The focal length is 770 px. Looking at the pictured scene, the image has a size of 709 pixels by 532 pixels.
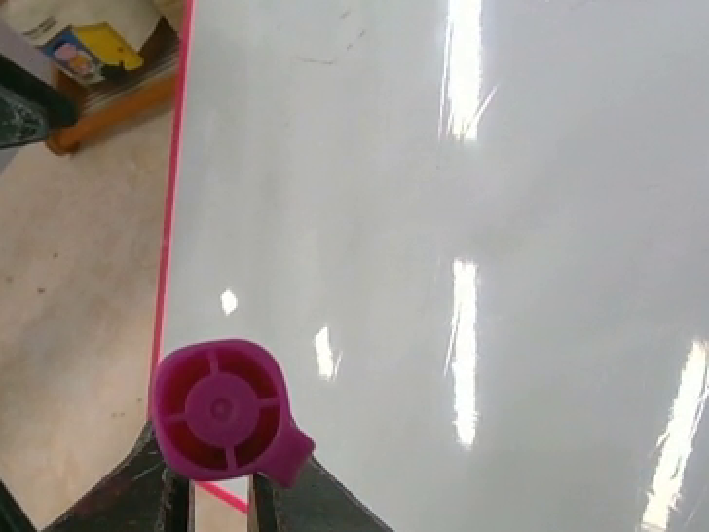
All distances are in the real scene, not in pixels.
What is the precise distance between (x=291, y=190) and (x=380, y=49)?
0.077 meters

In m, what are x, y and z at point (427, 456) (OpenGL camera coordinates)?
(0.029, -0.079, -0.320)

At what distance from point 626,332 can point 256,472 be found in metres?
0.201

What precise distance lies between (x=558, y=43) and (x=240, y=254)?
17.8 cm

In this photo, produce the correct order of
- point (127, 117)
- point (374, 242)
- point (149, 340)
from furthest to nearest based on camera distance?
point (127, 117), point (149, 340), point (374, 242)

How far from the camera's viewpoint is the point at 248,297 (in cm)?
38.0

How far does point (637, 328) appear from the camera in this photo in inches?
10.56

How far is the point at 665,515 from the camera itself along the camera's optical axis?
10.41 inches

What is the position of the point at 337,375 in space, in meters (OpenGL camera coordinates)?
(-0.008, -0.050, -0.347)

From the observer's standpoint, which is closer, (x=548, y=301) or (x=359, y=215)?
(x=548, y=301)

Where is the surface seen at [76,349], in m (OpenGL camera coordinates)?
(-0.212, -0.064, -0.559)

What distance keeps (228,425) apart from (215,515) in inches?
0.49

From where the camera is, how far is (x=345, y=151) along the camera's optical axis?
0.338 metres

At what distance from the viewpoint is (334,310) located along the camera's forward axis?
13.68 inches

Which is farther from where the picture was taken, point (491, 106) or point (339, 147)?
point (339, 147)

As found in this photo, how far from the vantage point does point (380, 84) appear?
12.70 inches

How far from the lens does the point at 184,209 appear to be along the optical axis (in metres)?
0.408

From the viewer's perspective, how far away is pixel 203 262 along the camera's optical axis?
1.312 feet

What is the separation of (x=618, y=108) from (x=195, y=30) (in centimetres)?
21.7

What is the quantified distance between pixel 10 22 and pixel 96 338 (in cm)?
29.3

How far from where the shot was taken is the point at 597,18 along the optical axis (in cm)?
27.1

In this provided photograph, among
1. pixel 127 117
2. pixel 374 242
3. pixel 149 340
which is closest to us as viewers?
pixel 374 242
